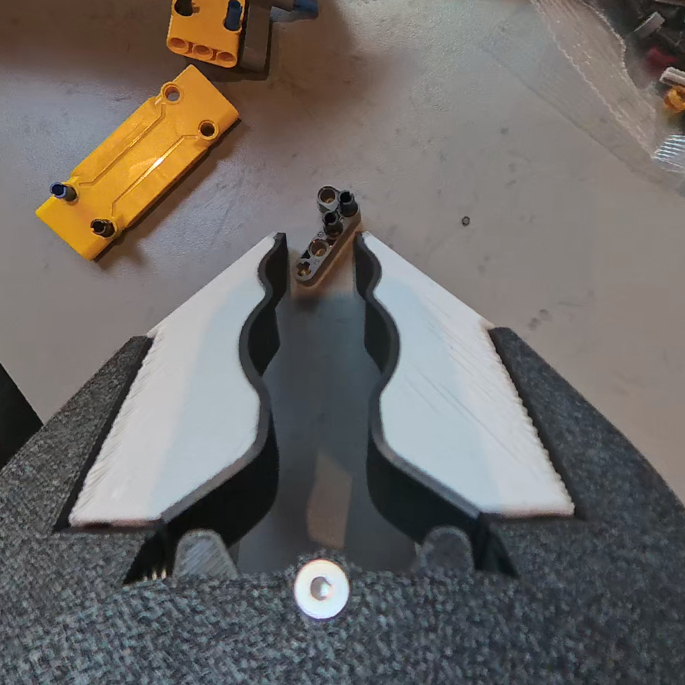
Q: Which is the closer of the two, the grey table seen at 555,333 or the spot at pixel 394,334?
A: the spot at pixel 394,334
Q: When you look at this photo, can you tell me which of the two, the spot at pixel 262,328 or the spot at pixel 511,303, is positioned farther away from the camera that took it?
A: the spot at pixel 511,303
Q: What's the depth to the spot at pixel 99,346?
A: 0.157 m
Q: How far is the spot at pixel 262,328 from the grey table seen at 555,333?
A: 0.090 m
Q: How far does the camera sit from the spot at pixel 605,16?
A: 0.149 m
